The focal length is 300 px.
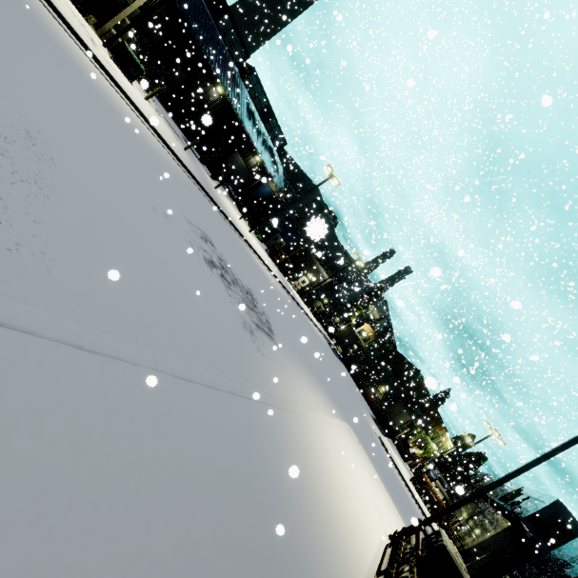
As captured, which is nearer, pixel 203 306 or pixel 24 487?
pixel 24 487

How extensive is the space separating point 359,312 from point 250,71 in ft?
137

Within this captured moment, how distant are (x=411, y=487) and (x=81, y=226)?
34.9 metres

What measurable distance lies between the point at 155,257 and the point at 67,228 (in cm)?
244

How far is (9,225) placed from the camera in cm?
377

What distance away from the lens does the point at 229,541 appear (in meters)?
3.57

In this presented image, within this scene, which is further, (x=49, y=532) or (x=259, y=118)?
(x=259, y=118)

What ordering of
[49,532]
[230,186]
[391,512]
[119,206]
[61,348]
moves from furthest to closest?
1. [230,186]
2. [391,512]
3. [119,206]
4. [61,348]
5. [49,532]

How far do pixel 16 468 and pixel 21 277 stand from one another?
87.5 inches

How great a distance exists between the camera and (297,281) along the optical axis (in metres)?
40.7

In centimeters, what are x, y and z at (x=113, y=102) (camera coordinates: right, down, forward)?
(-707, -753, 1241)

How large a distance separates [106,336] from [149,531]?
2.11m

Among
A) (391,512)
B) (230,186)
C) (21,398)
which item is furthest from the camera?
(230,186)

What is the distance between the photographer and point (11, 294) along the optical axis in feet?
10.3

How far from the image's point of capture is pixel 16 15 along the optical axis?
8.26 meters

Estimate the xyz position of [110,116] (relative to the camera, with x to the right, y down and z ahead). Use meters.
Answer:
(-6.26, -6.06, 10.81)

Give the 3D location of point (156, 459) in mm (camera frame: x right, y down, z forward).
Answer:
(-1453, 1870, 3317)

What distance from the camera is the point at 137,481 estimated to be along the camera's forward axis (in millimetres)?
2950

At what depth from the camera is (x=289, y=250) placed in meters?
46.1

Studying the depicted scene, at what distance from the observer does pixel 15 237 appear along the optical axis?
3.75 meters

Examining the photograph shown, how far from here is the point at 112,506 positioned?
2602 mm

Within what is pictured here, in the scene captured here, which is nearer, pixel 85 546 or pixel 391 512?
pixel 85 546

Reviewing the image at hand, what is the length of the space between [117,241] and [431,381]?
238 inches
